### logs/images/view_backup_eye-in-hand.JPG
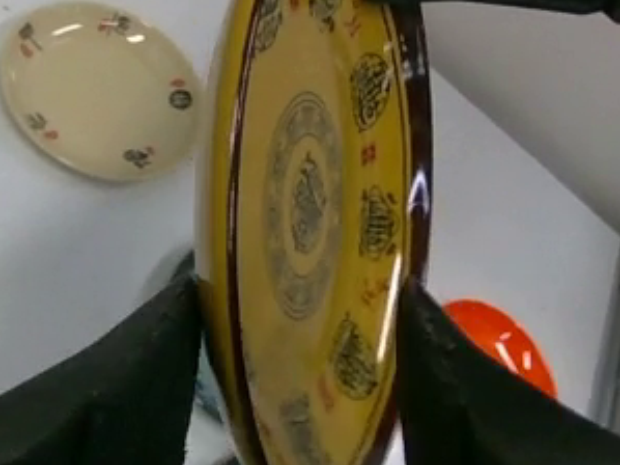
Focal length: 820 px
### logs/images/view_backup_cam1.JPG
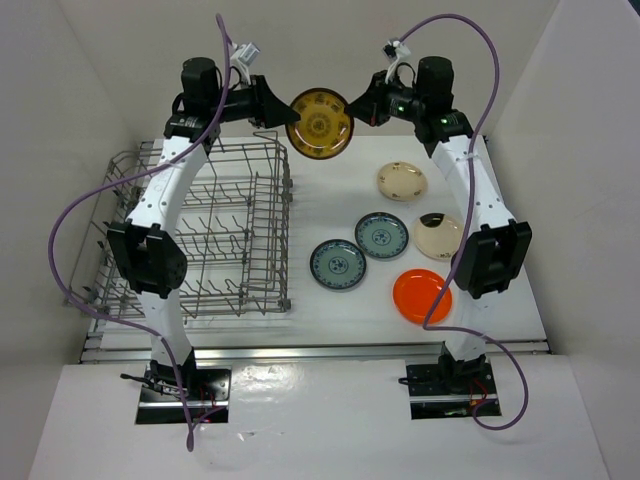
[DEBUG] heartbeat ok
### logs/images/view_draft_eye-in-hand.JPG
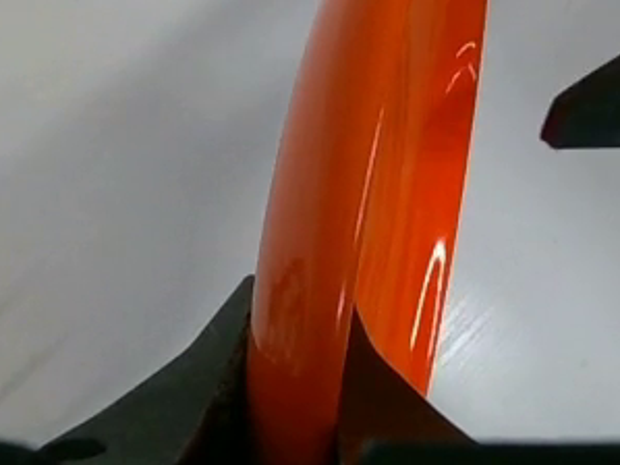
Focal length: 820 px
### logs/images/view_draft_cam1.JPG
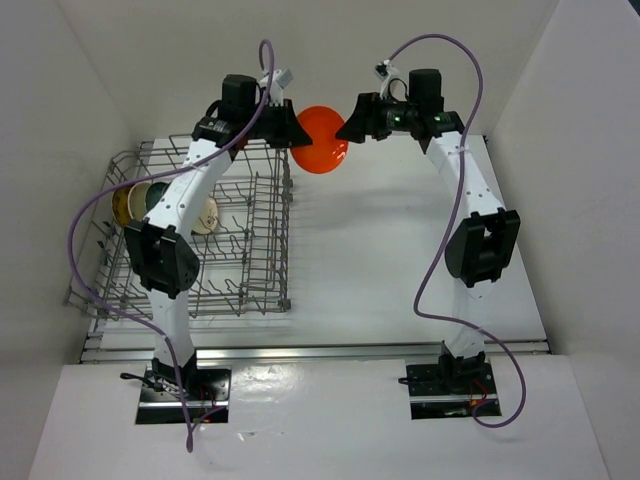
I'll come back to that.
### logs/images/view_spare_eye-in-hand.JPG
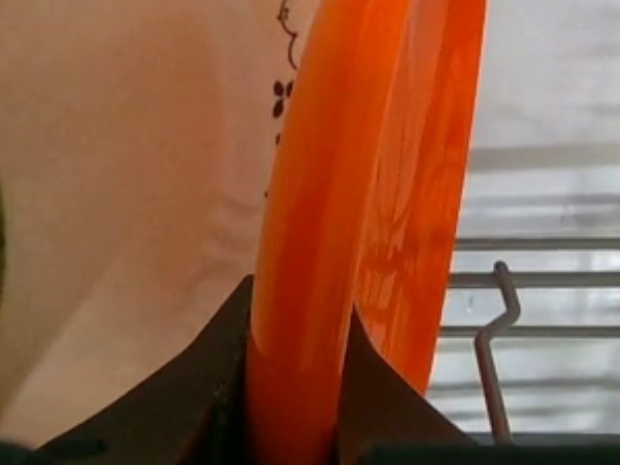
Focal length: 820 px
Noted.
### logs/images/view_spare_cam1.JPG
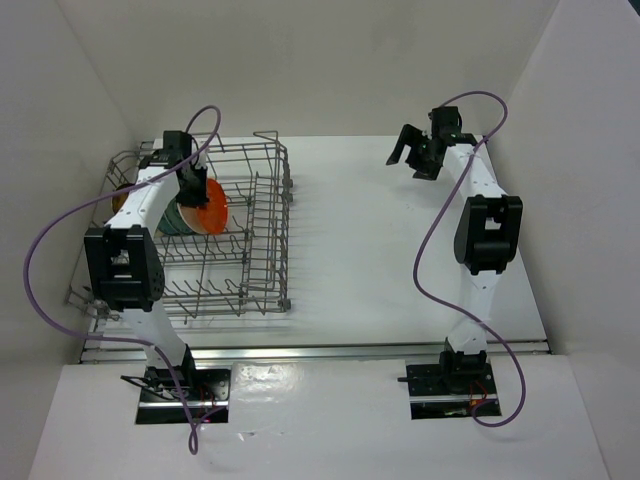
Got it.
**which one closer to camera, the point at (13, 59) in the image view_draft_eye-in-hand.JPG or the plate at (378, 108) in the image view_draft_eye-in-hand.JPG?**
plate at (378, 108) in the image view_draft_eye-in-hand.JPG

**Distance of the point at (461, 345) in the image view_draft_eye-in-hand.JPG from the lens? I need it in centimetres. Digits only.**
52

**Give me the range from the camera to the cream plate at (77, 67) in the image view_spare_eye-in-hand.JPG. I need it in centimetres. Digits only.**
14

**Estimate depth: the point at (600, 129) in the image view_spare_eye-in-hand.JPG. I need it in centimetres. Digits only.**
24

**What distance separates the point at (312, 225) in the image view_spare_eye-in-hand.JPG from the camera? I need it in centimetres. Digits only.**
8

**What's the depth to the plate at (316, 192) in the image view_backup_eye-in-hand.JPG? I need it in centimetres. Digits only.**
21

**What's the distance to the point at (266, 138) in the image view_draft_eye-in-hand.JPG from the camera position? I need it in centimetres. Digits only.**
48

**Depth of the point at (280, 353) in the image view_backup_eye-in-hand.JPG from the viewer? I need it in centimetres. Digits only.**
19

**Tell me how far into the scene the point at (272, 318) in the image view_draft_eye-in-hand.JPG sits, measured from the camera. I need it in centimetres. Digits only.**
9

